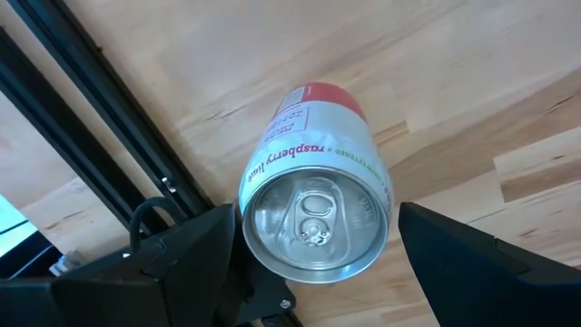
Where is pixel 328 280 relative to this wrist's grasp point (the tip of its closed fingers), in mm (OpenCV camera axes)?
(3, 24, 1)

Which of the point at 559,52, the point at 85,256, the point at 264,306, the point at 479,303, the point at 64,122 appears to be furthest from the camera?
the point at 85,256

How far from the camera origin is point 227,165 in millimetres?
243

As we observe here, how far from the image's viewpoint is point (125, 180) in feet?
0.824

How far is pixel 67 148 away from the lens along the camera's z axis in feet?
0.765

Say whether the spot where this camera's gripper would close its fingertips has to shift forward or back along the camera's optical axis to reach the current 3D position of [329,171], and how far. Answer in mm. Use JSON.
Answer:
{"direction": "back", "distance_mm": 17}

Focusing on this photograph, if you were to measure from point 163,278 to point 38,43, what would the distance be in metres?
0.247

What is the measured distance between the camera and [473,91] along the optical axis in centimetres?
19.7

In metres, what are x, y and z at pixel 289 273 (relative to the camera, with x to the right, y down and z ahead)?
(-0.001, 0.041, 0.111)

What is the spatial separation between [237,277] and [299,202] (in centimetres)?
16.5

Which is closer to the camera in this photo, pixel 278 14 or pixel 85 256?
pixel 278 14

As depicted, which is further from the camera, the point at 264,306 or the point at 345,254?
the point at 264,306

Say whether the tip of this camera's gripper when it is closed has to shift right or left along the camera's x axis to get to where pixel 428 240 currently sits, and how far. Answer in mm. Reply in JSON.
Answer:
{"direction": "right", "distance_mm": 30}

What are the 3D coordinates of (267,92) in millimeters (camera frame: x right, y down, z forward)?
(-18, -54, 212)

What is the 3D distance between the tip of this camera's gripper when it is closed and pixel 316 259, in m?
0.015

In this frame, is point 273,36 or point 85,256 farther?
point 85,256

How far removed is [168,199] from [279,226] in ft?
0.545

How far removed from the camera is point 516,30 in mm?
179

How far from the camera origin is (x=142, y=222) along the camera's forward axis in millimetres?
251

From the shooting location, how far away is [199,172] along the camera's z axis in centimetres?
24.9

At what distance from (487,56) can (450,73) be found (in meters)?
0.023

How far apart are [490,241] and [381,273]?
0.225 meters

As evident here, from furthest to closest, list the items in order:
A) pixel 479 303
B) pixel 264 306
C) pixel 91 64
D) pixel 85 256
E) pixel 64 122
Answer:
1. pixel 85 256
2. pixel 264 306
3. pixel 64 122
4. pixel 91 64
5. pixel 479 303

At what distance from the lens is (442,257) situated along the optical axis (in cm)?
8.1

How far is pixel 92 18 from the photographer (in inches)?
7.91

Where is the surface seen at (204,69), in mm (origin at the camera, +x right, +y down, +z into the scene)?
(-63, -69, 209)
